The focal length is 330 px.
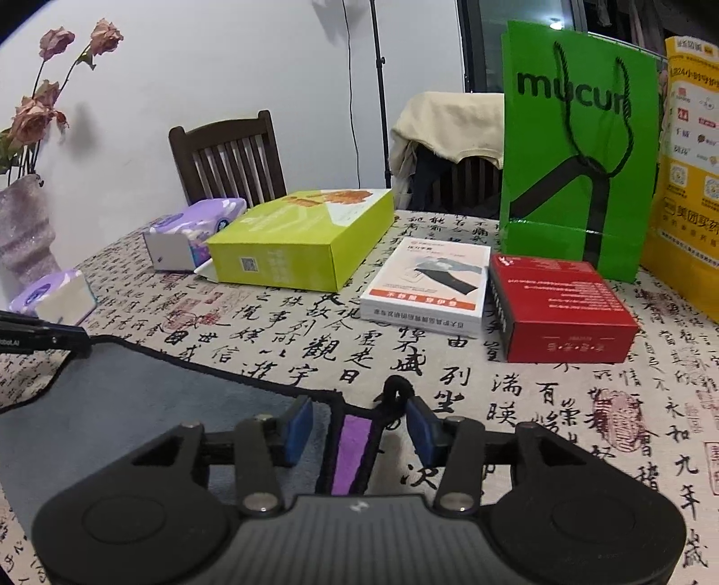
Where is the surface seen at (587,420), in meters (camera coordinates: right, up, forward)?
(0.142, -0.060, 0.169)

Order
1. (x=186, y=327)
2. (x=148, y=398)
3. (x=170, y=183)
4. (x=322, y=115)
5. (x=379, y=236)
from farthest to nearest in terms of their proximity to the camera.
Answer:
1. (x=322, y=115)
2. (x=170, y=183)
3. (x=379, y=236)
4. (x=186, y=327)
5. (x=148, y=398)

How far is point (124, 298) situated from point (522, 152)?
0.51m

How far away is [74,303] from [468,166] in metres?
1.18

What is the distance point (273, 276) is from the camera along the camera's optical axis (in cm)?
33.0

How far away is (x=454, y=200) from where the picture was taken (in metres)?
1.14

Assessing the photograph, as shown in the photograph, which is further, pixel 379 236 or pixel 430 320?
pixel 379 236

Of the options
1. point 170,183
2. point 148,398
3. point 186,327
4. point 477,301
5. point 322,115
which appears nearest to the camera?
point 148,398

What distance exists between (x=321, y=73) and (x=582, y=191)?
144.4 cm

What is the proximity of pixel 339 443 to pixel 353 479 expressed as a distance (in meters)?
0.02

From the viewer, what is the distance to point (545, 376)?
0.20 m

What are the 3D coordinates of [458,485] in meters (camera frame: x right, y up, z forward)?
(0.020, -0.033, 0.061)

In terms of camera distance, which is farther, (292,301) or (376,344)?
(292,301)

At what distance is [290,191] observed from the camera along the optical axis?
1251 millimetres

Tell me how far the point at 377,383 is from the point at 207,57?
110.4 centimetres

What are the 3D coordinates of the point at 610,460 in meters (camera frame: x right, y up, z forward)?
(0.145, -0.079, 0.142)

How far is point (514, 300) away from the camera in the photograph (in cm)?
22.3

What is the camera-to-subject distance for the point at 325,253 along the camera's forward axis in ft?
0.96

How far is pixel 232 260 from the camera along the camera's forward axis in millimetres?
337

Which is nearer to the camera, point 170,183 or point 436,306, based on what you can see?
point 436,306

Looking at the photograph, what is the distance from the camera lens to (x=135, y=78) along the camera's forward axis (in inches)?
21.00

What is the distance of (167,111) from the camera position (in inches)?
26.33

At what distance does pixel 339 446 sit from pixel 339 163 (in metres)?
1.57
